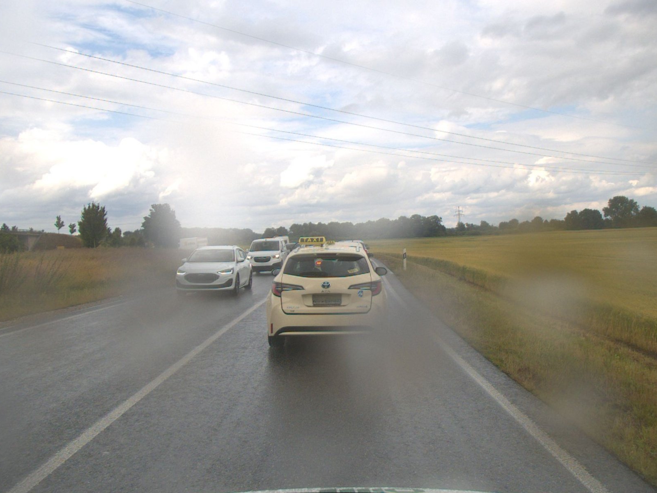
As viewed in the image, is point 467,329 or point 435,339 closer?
point 435,339

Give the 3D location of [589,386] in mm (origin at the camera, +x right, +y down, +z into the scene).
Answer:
(2786, 1420, 7048)

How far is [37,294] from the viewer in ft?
60.2

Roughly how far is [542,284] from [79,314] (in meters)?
15.1

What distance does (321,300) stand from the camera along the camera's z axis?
345 inches

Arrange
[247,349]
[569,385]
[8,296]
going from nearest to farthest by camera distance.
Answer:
[569,385] < [247,349] < [8,296]

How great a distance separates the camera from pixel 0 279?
2062cm

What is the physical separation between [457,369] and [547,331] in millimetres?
4772

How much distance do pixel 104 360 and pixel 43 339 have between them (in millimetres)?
2166

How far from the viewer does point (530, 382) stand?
735 cm

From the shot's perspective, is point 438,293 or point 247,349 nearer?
point 247,349

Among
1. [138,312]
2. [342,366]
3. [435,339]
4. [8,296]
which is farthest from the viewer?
[8,296]

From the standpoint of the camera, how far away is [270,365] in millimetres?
8493

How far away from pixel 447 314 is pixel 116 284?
1669cm

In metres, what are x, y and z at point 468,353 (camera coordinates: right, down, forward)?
(1.94, 1.41, 9.16)

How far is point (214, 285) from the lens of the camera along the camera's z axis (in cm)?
1987

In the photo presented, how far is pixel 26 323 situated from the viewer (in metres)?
13.2

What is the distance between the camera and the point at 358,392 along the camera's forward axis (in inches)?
339

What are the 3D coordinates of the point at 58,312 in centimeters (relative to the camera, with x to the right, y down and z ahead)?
(-628, 147, 1551)

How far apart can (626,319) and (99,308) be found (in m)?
12.1

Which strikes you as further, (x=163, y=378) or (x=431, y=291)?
(x=431, y=291)

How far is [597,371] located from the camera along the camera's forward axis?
7.62m

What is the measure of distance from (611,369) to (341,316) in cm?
333
